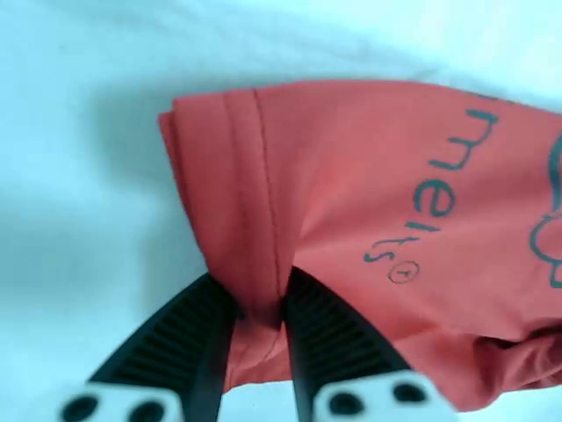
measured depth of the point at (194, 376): 84 millimeters
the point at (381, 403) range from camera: 72 millimeters
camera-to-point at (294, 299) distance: 111 millimeters
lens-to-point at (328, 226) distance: 138 millimeters
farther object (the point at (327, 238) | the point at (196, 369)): the point at (327, 238)
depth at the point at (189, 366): 86 millimeters
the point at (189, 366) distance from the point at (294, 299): 35 millimeters
